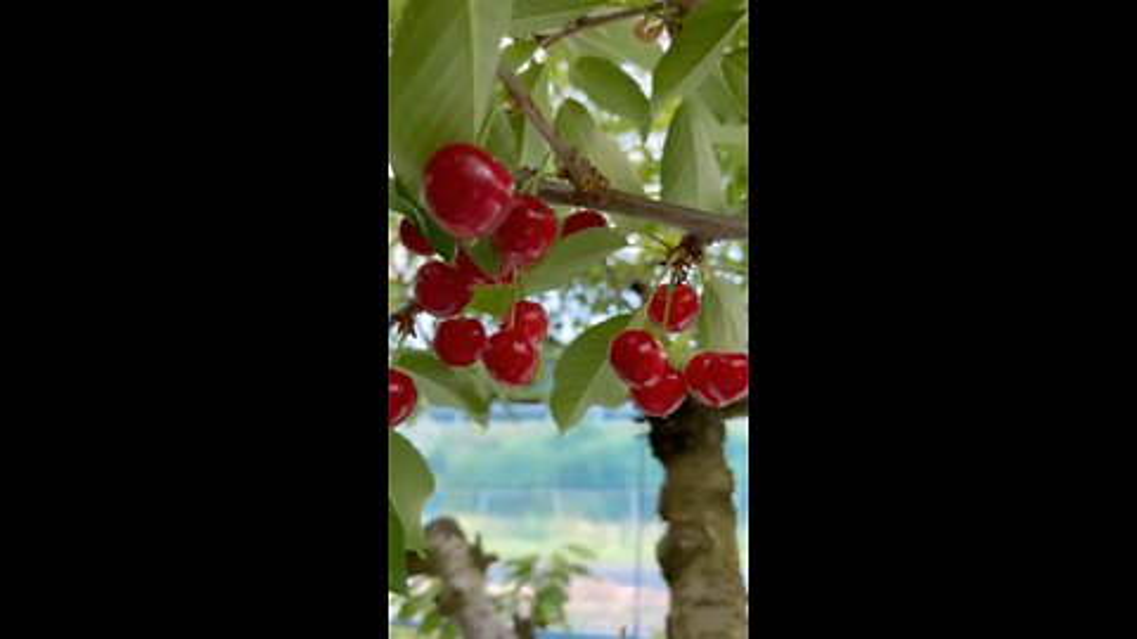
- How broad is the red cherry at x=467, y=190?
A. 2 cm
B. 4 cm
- A. 2 cm
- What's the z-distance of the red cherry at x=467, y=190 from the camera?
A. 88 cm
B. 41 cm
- B. 41 cm
